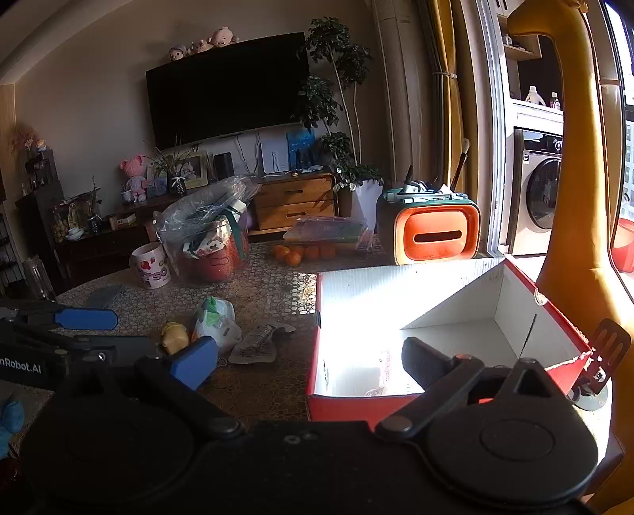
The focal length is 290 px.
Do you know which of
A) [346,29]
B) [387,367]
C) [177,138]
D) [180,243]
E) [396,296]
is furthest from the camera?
[177,138]

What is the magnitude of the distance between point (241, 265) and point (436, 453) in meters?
0.670

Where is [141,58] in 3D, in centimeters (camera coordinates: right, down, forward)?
(-135.3, -169.8, 160.7)

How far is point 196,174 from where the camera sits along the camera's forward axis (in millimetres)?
2072

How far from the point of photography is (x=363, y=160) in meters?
1.894

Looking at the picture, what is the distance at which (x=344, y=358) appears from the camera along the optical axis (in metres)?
0.393

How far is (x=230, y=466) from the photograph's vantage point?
1.72 inches

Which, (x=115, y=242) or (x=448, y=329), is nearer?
(x=448, y=329)

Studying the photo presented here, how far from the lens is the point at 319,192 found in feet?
6.019

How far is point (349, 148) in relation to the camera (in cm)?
184.6

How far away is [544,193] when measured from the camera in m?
1.415

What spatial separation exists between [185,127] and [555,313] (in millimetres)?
2281

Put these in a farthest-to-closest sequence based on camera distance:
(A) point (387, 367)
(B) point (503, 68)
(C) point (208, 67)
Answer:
(C) point (208, 67)
(B) point (503, 68)
(A) point (387, 367)

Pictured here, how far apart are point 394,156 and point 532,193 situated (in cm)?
94.1

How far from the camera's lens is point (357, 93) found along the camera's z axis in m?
1.682

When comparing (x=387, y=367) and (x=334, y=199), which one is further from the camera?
(x=334, y=199)

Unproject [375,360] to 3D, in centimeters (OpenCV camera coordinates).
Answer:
(8.8, 12.2, 38.1)

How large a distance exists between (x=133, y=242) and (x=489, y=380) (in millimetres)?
2362

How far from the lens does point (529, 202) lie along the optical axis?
4.737 feet

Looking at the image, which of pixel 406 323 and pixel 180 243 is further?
pixel 180 243

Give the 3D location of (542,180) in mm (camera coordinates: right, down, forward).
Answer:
(1469, -570, 1380)

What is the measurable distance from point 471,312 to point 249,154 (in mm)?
2026

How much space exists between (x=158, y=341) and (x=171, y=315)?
0.265 feet
